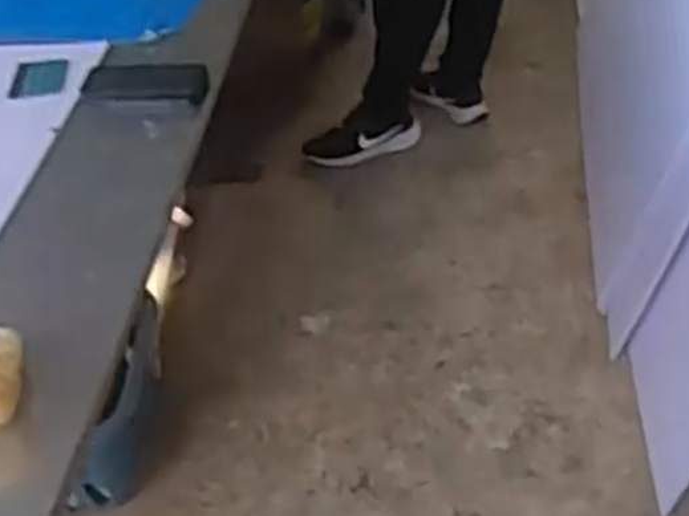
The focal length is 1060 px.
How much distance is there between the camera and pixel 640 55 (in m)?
2.26

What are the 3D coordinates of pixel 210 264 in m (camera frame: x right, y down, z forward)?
(-0.273, 0.012, 2.326)

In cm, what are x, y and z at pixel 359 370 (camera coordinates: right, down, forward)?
(3.5, 22.4, 215.1)

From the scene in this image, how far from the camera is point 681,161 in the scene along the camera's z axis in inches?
76.85

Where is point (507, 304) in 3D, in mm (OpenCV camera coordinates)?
(349, 100, 2243)

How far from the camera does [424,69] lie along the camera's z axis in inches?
106.21

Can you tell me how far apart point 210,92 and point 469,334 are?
0.84m

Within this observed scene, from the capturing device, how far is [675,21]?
209.9 centimetres

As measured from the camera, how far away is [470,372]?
212.2cm

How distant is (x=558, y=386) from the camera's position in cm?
204.7

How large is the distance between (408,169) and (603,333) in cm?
76.5

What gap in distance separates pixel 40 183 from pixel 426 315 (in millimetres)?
1036

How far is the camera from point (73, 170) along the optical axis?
1.41 meters

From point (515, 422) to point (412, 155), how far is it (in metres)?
0.94

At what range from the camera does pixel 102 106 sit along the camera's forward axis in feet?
5.08

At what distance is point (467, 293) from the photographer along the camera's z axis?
89.42 inches

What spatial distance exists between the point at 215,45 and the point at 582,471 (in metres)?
0.98

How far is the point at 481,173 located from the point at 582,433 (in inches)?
34.49
